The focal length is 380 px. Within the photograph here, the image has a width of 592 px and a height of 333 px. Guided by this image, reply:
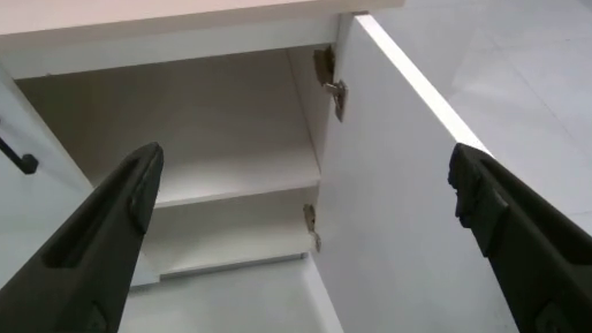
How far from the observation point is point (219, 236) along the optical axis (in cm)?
86.8

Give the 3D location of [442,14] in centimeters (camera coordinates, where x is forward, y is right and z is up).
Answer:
(110.8, 42.9, 44.7)

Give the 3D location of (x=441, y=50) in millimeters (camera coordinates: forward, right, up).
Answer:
(1220, 468, 375)

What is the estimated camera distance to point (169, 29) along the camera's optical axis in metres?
0.338

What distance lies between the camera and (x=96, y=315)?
0.077 meters

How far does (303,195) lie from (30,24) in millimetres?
659

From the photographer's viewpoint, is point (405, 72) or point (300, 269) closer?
point (405, 72)

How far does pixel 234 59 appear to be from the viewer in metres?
0.832

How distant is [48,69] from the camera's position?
0.377 m

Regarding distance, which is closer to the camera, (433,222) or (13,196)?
(433,222)

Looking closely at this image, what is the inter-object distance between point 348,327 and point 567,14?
1.681 meters

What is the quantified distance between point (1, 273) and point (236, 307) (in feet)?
1.633

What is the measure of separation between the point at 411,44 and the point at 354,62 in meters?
0.874

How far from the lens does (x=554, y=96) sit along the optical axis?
53.04 inches

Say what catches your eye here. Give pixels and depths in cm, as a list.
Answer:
- open cabinet shelf [215,175]: 66.2 cm

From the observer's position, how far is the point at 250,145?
2.283 ft

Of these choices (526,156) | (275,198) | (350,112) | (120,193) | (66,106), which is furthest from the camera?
(526,156)

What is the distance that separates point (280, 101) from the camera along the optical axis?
76.0cm
